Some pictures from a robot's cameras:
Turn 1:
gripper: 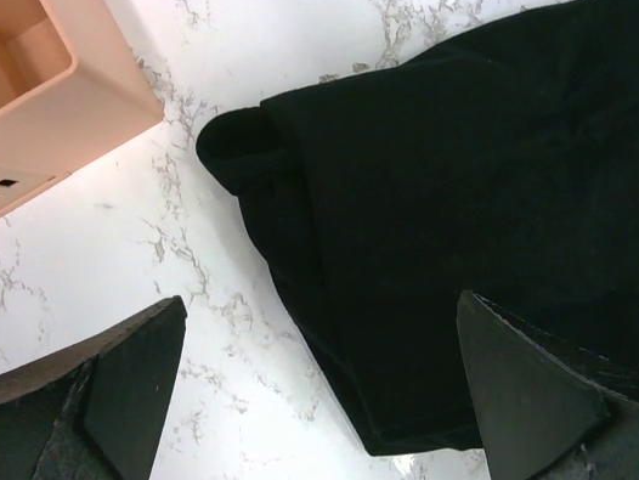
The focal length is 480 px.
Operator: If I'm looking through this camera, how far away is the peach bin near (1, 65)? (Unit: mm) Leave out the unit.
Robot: 255
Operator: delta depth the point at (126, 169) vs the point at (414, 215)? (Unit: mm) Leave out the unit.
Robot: 46
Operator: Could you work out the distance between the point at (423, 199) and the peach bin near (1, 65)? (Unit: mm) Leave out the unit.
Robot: 233
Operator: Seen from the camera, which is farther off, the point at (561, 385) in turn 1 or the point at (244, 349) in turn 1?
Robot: point at (244, 349) in turn 1
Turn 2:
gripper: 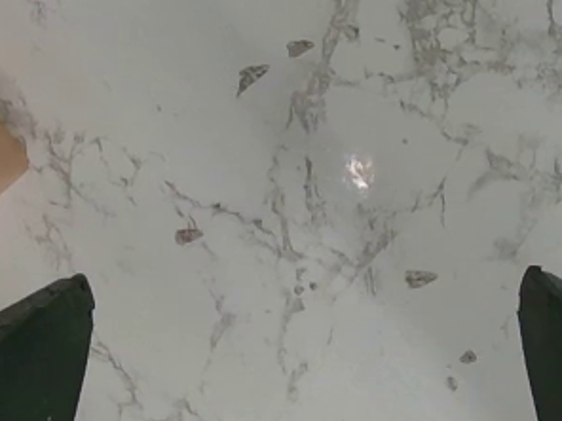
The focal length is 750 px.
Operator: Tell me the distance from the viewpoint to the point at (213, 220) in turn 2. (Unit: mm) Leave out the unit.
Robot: 273
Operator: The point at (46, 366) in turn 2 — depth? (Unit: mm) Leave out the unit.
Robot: 126
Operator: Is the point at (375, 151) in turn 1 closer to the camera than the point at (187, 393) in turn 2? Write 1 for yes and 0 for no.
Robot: 1
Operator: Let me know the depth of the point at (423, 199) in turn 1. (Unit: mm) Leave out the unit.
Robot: 223
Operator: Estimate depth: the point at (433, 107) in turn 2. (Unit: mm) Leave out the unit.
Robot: 248
